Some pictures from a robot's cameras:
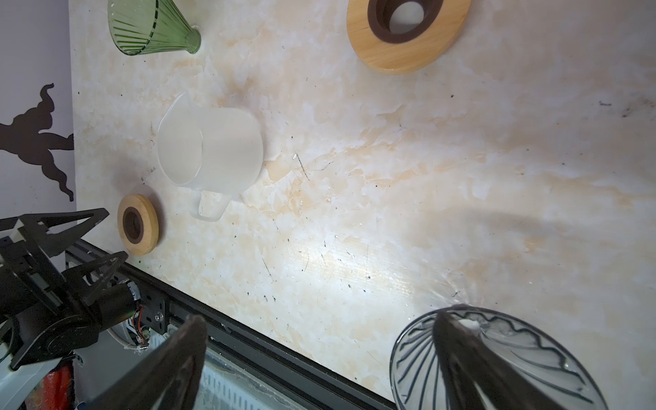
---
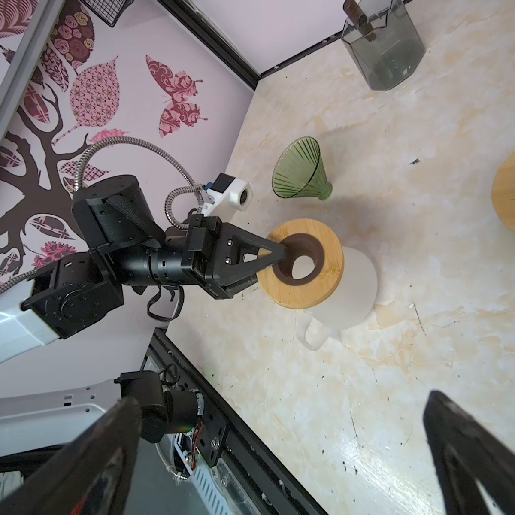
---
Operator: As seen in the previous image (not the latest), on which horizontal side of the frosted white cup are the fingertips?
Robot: right
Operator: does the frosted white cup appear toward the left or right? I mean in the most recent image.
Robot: right
